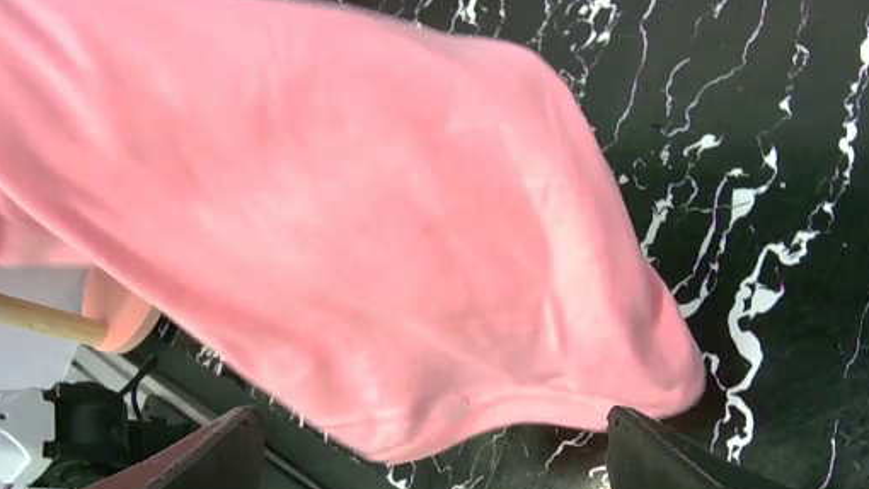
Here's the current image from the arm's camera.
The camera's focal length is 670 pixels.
Prompt: I want to know how far the pink cloth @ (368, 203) is from the camera.
Response: I'd say 236 millimeters.

Prompt: Tell me which way, left or right, the TCP should go for the pink cloth.
Response: Easy: left.

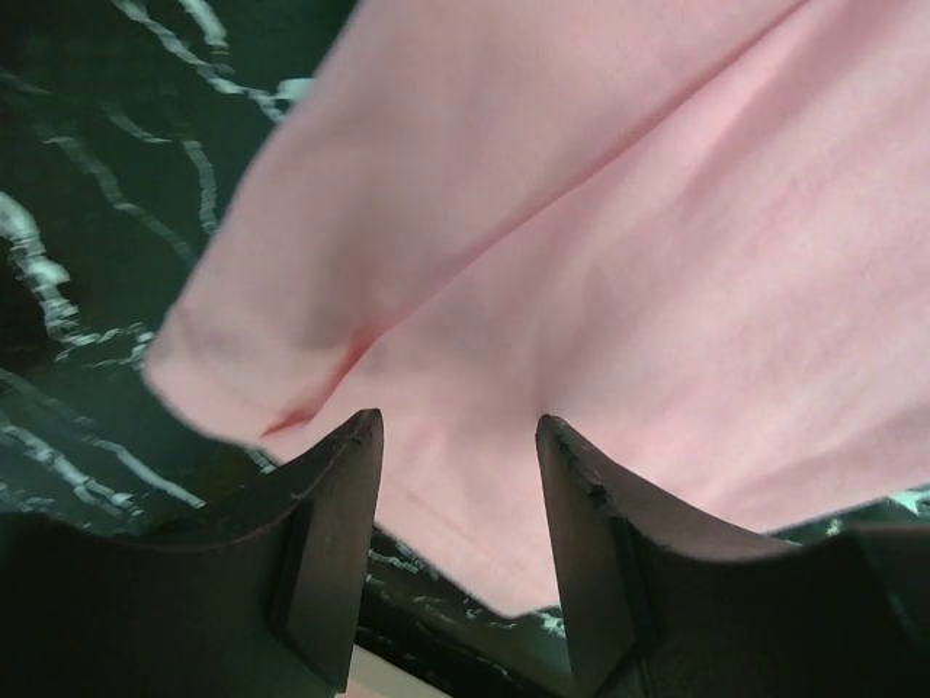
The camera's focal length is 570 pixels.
Prompt: I want to know how far the pink cloth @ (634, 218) is from the camera.
Response: I'd say 129 millimeters.

Prompt: Tell me which way, left or right, the TCP should go for the pink cloth.
Response: Easy: right.

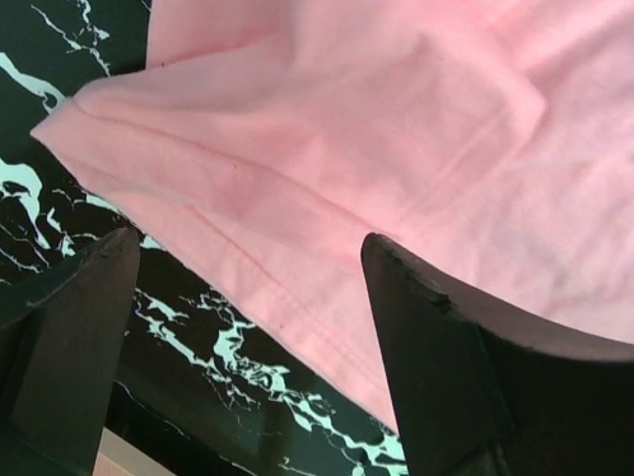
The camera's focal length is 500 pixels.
Prompt: I want to know how far the pink cloth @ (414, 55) is from the camera.
Response: I'd say 152 millimeters.

Prompt: Tell me which way, left or right, the TCP should go for the pink cloth.
Response: Easy: right.

